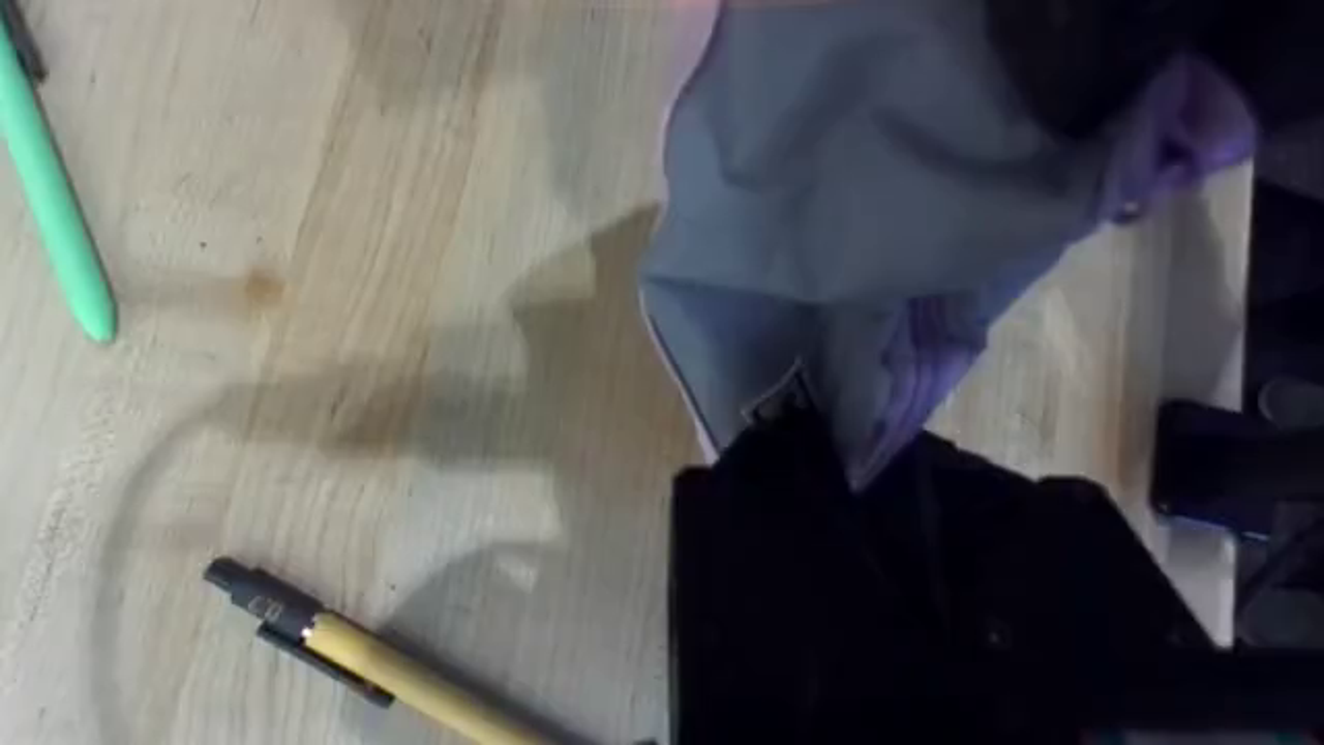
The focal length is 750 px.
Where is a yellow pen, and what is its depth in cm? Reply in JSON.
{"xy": [394, 673], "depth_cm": 21.8}
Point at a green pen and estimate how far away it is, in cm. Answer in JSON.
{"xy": [50, 176], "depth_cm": 21.8}
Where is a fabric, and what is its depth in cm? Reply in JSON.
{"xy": [890, 228], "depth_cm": 14.2}
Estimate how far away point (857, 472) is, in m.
0.14
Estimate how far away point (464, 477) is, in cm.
23.7
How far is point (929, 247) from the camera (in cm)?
13.8
